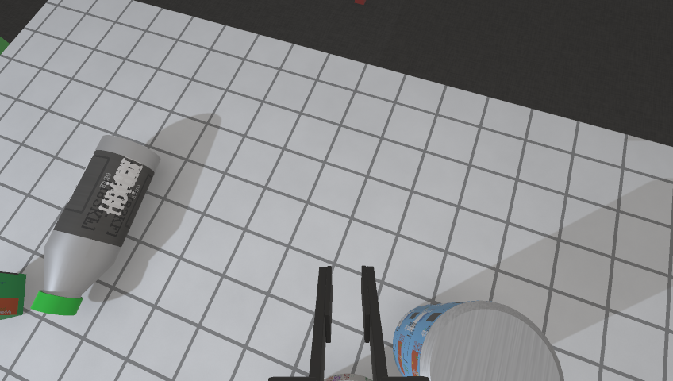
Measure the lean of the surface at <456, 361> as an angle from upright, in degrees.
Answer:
roughly 90°
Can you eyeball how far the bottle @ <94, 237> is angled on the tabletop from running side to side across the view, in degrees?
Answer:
roughly 77°
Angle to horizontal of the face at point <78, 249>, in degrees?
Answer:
roughly 34°
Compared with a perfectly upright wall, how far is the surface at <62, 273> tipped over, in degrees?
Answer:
roughly 59°
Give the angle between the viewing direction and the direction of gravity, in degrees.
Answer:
roughly 20°
